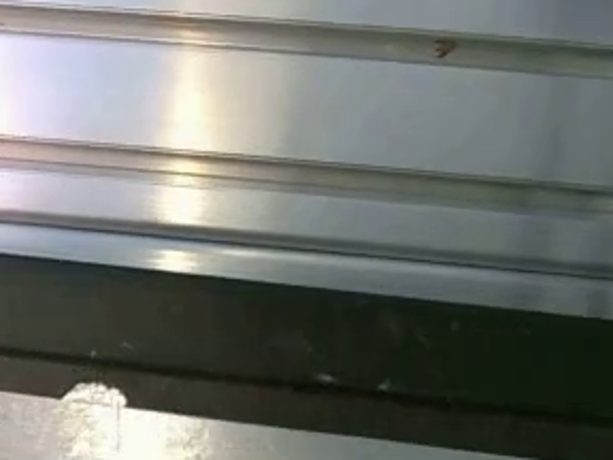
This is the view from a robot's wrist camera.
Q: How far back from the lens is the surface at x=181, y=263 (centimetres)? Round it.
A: 26 centimeters.
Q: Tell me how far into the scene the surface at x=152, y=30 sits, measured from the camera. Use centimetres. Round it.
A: 26 centimeters.
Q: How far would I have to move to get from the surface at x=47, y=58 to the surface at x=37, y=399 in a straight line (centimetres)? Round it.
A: 21 centimeters.
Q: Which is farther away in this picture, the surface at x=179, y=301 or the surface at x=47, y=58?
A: The surface at x=47, y=58.
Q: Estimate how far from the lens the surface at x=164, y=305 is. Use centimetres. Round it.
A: 7 centimeters.
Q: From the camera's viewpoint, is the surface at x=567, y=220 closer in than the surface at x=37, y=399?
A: Nope.
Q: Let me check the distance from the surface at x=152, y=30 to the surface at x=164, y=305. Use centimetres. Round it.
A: 20 centimeters.
